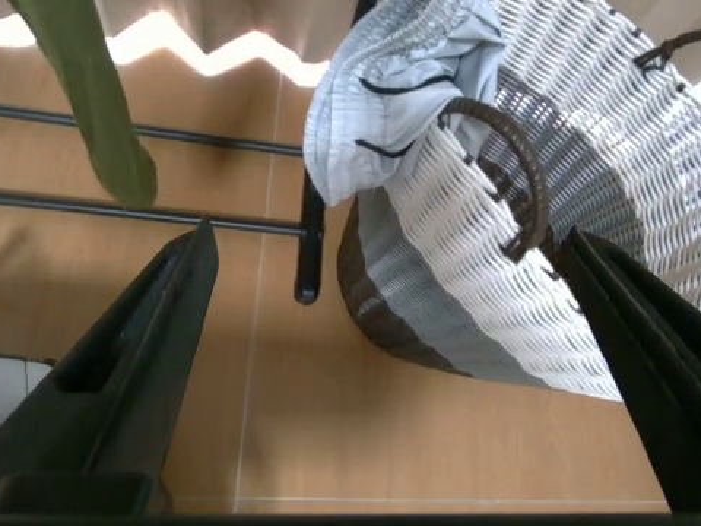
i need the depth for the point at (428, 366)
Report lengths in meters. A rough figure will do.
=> around 0.72 m
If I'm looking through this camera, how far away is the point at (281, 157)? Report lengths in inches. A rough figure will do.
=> around 33 in
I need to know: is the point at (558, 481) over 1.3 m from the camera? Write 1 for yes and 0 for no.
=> 0
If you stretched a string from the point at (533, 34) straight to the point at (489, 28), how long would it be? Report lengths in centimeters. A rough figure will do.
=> around 30 cm
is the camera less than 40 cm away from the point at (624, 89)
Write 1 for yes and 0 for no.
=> 0
